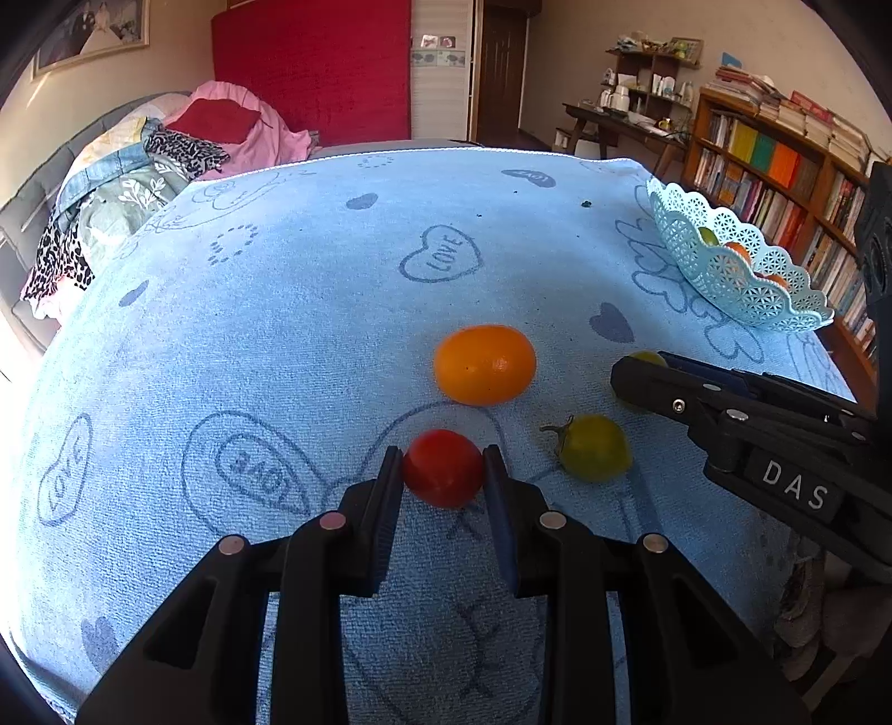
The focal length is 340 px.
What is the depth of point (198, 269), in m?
0.223
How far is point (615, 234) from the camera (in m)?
0.279
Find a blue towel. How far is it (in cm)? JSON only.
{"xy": [243, 366], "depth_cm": 16.3}
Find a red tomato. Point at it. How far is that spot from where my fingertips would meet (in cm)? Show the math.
Where the fingertips would meet: pixel (442, 457), depth: about 13.1 cm
Red tomato: pixel (441, 464), depth: about 10.7 cm
Ahead = object depth - fingertip depth = 10.7 - 13.1 = -2.4 cm
Right of the fingertips: about 0.0 cm
Down from the fingertips: about -0.4 cm
Straight-line distance = sqrt(ahead^2 + right^2 + down^2) = sqrt((-2.4)^2 + 0.0^2 + (-0.4)^2) = 2.4 cm
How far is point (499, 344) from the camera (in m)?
0.139
